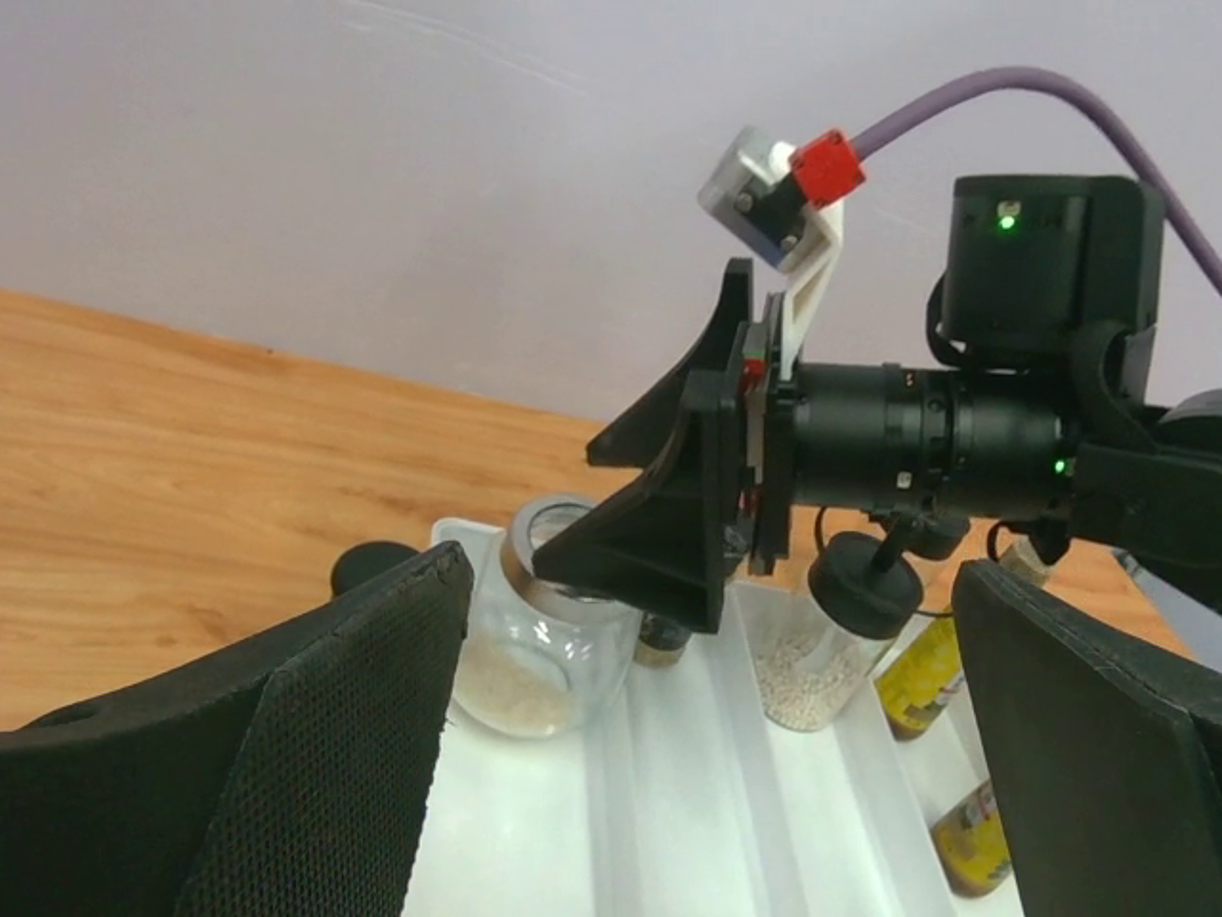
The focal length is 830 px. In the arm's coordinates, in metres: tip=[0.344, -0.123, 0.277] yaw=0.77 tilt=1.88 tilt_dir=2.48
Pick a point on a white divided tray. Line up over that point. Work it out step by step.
White divided tray: at (686, 810)
Going straight down, the gripper lands: below the image
Error right in the image ≈ 0.090 m
Error up in the image ≈ 0.151 m
Image right, in the arm's axes = (cos(yaw), sin(yaw)) = (cos(0.77), sin(0.77)) = (0.718, 0.696)
Image up, in the arm's axes = (-sin(yaw), cos(yaw)) = (-0.696, 0.718)
Move = error right × image right + error up × image up = 0.090 × (0.718, 0.696) + 0.151 × (-0.696, 0.718) = (-0.040, 0.171) m
Target = tip + move = (0.344, -0.123) + (-0.040, 0.171) = (0.304, 0.048) m
Distance to move = √((-0.040)² + 0.171²) = 0.176 m
Lined up before moving (within 0.02 m)? 0.176 ≥ 0.02, so no
